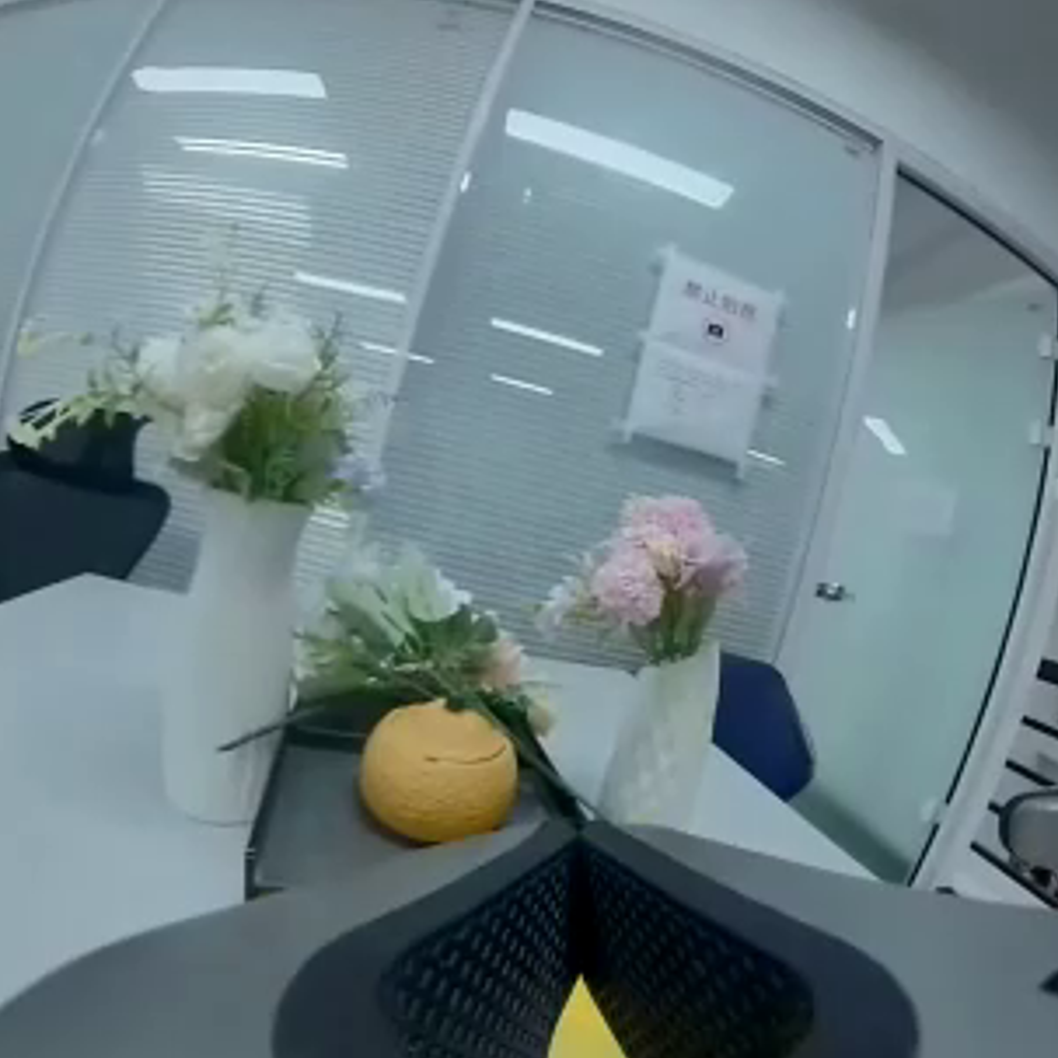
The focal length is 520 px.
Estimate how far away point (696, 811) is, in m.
0.522
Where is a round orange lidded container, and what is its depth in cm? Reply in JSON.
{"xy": [438, 773], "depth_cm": 27.9}
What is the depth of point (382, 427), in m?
1.142
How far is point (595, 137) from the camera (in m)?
1.142
